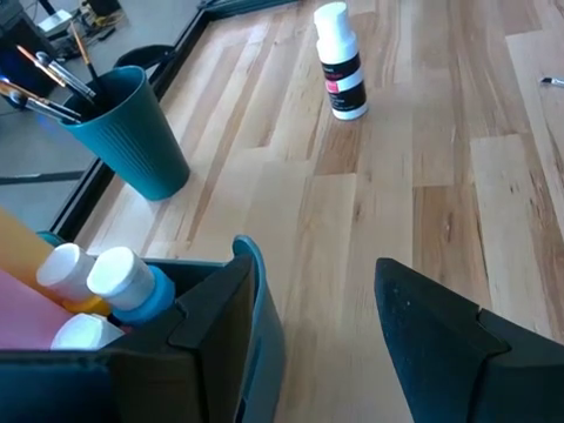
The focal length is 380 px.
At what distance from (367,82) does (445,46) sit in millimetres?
90

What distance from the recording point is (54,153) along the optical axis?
2367mm

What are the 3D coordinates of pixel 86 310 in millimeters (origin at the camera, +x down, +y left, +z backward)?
(55, 109, -210)

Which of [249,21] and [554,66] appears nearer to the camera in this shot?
[554,66]

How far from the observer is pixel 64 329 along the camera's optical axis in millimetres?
171

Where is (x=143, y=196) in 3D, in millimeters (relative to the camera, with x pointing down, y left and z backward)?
(-15, 141, -388)

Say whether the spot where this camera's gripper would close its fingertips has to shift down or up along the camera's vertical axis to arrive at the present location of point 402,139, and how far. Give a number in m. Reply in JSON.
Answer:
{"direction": "up", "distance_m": 0.082}

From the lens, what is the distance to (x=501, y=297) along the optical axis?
22.1 cm

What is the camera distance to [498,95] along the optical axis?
32.5cm

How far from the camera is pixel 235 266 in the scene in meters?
0.097

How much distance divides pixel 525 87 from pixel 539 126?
5.0 centimetres

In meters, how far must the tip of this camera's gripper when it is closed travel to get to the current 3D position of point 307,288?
0.159

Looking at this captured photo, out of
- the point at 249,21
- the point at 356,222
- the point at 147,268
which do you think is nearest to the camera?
the point at 147,268

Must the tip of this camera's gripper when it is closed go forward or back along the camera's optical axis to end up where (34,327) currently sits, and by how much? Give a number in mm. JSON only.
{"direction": "forward", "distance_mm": 60}

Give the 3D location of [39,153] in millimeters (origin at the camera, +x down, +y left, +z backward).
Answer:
(-377, 1572, -2448)

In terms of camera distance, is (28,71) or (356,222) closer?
(356,222)

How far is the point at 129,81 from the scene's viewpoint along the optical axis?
1.103 ft

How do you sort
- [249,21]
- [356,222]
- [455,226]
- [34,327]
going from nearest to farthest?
[34,327] < [455,226] < [356,222] < [249,21]

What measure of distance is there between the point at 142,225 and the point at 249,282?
29.8 centimetres

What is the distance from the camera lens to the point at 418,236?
263 mm

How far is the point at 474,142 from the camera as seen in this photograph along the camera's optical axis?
0.301 m

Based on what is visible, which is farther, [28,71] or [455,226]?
[28,71]

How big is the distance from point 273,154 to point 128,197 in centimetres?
15.9

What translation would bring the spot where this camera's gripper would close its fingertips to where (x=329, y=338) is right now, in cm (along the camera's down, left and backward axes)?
(6.0, -2.0, -12.8)

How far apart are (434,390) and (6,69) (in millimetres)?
3576

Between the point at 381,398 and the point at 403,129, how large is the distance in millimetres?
222

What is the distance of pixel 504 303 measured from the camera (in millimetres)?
219
